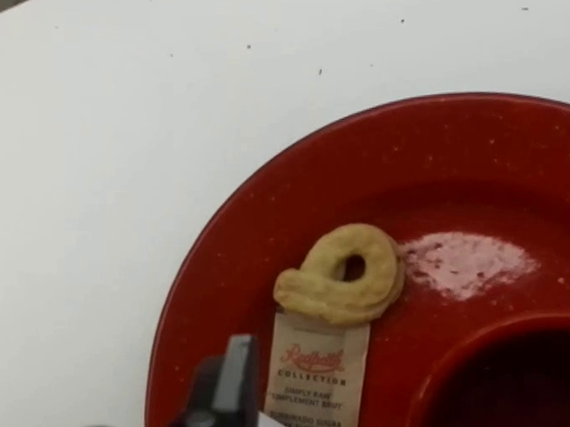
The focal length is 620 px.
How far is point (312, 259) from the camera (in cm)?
25.8
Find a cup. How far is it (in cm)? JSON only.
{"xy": [518, 393], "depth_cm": 25.6}
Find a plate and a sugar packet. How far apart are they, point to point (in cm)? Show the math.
Plate: pixel (486, 148), depth ~ 24.9 cm
Sugar packet: pixel (317, 376), depth ~ 26.7 cm
Difference across the image ~ 11.6 cm
Depth difference = 26.7 - 24.9 = 1.8 cm
Distance = sqrt(difference across the image**2 + depth difference**2) = sqrt(11.6**2 + 1.8**2) = 11.7 cm
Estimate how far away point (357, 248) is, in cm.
25.5
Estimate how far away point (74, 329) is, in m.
0.301
